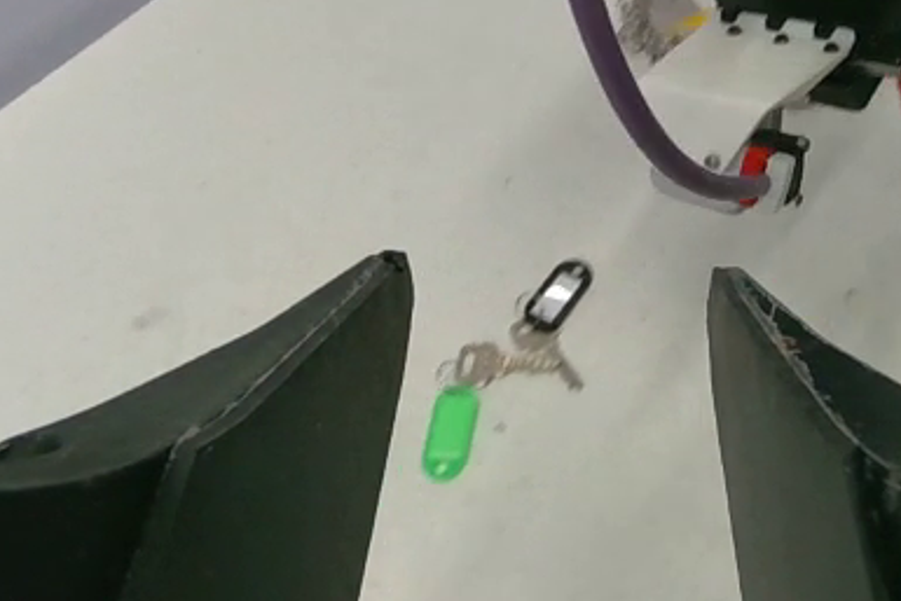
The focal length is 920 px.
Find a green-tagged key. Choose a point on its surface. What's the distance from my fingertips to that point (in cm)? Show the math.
Where the fingertips would meet: pixel (554, 282), depth ≈ 14.9 cm
Green-tagged key: pixel (457, 405), depth ≈ 45.5 cm
Forward = object depth − fingertip depth = 45.5 − 14.9 = 30.6 cm
Right of the fingertips ≈ -5.8 cm
Down from the fingertips ≈ 9.6 cm
Total distance = √(forward² + right² + down²) = √(30.6² + (-5.8)² + 9.6²) = 32.6 cm
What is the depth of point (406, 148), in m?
0.587
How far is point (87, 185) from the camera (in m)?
0.599
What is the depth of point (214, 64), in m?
0.670
